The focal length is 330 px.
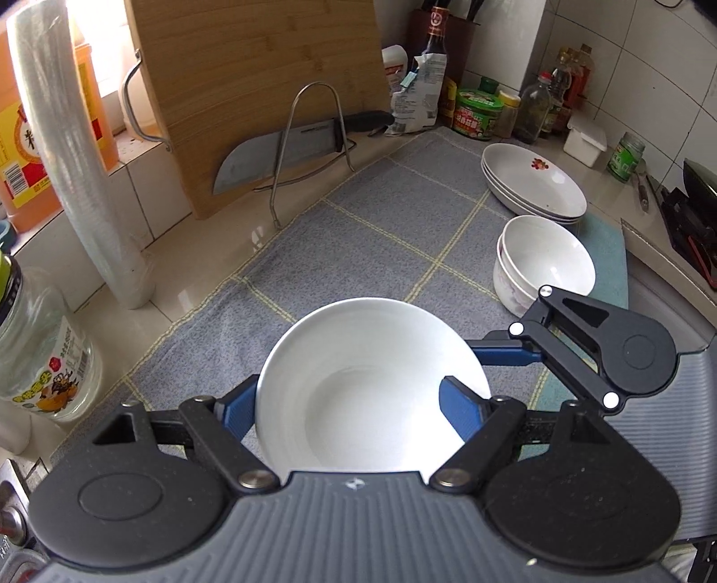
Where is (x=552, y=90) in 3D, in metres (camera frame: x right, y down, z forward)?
(0.459, -0.489, 0.559)

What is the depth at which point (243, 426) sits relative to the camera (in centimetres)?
11.2

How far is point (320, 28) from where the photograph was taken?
0.991 feet

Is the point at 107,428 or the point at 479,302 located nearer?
the point at 107,428

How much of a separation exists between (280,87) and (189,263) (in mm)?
214

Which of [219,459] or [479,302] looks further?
[479,302]

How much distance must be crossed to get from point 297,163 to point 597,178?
27.08 inches

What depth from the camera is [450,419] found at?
130 mm

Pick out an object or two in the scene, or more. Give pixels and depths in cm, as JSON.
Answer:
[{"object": "white bowl", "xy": [368, 386], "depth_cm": 16.5}, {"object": "grey checked mat", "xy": [386, 215], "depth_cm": 39.6}, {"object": "beige countertop", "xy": [233, 233], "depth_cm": 35.8}]

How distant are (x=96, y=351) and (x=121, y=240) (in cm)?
11.3

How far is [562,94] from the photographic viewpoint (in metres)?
0.56

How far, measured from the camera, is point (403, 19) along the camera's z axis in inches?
18.95

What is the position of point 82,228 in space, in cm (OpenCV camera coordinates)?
(-22.0, -6.0, 19.9)

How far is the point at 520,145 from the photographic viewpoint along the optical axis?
0.60 meters

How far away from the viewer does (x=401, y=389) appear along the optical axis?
6.50 inches

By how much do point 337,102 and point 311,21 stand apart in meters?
0.12

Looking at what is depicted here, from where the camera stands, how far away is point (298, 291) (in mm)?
318

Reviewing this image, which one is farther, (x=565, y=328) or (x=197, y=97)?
(x=197, y=97)
